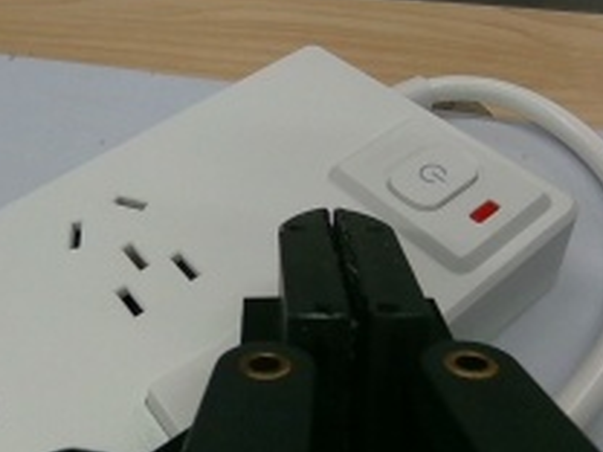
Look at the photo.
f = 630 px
How far does the spot at 189,210 sit from the raised white power button @ 430,178? Answer in a sentence. Answer: The distance separating the raised white power button @ 430,178 and the spot at 189,210 is roughly 2 inches.
How far does the spot at 595,79 sit from the small red indicator @ 482,212? Answer in a sentence. Answer: The distance separating the small red indicator @ 482,212 and the spot at 595,79 is roughly 5 inches.
How far does the spot at 111,56 sit from the spot at 558,33? Answer in a sentence. Answer: The distance separating the spot at 558,33 and the spot at 111,56 is roughly 7 inches.
How far does the spot at 4,256 sit from the spot at 346,4? Answer in a sentence. Answer: The distance separating the spot at 346,4 and the spot at 4,256 is roughly 8 inches.
Estimate the camera's range to the raised white power button @ 430,178. Answer in a sentence. Answer: From the viewpoint of this photo, the raised white power button @ 430,178 is 5 inches away.
